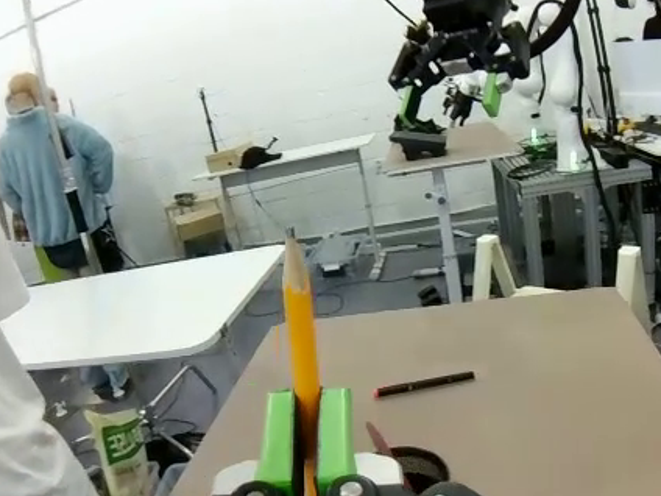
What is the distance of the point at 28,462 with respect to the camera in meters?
0.603

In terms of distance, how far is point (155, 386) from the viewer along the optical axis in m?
2.856

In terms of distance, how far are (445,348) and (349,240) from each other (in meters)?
3.348

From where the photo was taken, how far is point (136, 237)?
16.135 feet

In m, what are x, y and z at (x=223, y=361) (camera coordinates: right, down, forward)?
(-0.574, 0.607, 2.960)

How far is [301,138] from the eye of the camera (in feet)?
14.524

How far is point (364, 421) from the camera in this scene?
2.192 ft

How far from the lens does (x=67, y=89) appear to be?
4.569 metres

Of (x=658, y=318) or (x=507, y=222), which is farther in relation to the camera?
(x=507, y=222)

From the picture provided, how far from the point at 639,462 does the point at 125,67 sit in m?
4.799

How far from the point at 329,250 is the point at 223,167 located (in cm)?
96.2

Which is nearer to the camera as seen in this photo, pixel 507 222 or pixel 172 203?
pixel 507 222

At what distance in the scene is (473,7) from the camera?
1.743 ft

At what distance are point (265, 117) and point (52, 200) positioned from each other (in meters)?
2.185

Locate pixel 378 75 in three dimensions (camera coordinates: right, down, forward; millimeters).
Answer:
(370, -1324, 4196)

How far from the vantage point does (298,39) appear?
4192mm
